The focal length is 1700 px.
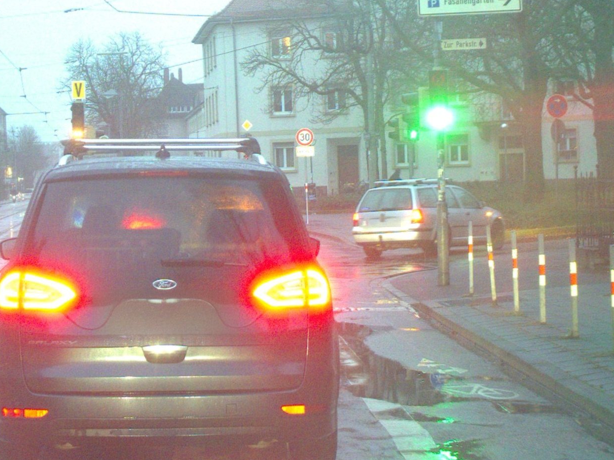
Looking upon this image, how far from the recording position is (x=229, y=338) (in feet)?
26.4

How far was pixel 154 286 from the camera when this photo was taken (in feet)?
26.4

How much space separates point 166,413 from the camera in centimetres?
803

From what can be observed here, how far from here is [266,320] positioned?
811 centimetres

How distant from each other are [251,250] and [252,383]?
63 centimetres

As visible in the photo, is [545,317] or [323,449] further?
[545,317]

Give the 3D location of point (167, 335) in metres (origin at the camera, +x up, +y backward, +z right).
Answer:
(-0.49, -8.00, -0.66)

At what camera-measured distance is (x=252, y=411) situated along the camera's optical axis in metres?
8.07

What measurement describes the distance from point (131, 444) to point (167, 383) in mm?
333

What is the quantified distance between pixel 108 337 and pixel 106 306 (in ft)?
0.49

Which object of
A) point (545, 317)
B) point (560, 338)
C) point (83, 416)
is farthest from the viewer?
point (545, 317)

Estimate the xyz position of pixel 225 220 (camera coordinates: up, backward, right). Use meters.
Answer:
(0.05, -8.20, -0.39)

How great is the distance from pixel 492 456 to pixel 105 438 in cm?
273

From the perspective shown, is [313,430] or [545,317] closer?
[313,430]

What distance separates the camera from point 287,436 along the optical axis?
26.6 feet

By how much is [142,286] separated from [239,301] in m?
0.47

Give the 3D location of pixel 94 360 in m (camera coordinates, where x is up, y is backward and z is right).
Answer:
(-0.61, -7.98, -1.00)

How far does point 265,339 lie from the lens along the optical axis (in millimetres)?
8079

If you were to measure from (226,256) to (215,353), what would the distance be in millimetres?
464

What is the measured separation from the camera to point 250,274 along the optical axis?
26.5ft

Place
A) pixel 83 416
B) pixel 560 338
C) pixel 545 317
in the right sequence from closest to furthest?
1. pixel 83 416
2. pixel 560 338
3. pixel 545 317

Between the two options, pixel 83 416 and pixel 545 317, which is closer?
pixel 83 416

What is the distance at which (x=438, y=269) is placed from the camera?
28.3 meters
